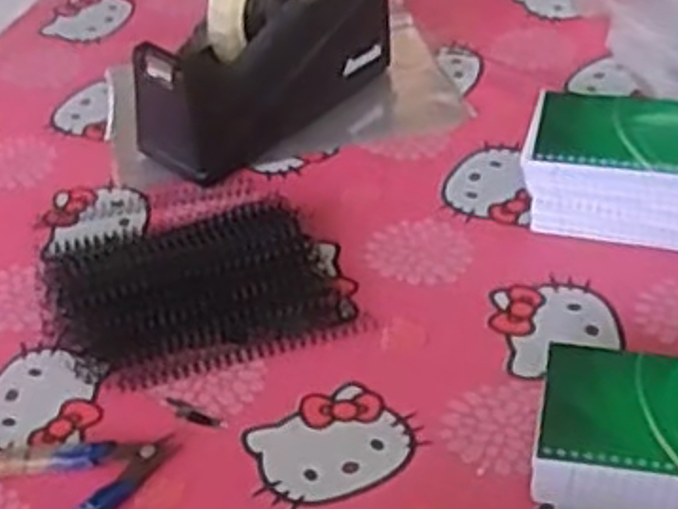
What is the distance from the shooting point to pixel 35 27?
3.194ft

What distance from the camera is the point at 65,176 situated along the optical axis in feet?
2.59

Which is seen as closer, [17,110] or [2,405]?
[2,405]

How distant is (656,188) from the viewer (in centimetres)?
67.2

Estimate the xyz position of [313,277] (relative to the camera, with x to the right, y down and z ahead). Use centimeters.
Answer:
(-1.6, 1.4, 68.4)

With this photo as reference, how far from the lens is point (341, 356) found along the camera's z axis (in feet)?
2.08

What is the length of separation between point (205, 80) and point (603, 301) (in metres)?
0.30

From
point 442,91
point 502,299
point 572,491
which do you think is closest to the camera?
point 572,491

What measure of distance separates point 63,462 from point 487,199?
333 millimetres

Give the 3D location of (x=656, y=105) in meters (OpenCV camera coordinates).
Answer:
(0.205, -0.097, 0.711)

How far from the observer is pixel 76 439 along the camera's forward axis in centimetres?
59.9

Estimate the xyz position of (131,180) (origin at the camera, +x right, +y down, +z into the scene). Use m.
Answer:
(-0.150, -0.053, 0.781)

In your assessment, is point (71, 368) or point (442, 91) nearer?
point (71, 368)

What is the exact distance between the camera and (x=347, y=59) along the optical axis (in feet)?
2.71

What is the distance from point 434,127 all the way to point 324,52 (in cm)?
10.4

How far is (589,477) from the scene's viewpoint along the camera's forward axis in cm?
53.3

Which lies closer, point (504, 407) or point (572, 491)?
point (572, 491)

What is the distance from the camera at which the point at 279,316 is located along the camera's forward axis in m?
0.66

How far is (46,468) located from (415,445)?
0.20m

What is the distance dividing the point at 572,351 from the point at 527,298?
0.09 meters

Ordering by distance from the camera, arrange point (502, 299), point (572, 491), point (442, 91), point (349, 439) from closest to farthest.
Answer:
1. point (572, 491)
2. point (349, 439)
3. point (502, 299)
4. point (442, 91)

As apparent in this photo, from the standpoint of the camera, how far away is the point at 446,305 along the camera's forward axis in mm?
665

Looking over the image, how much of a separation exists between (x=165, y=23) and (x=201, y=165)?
266 mm
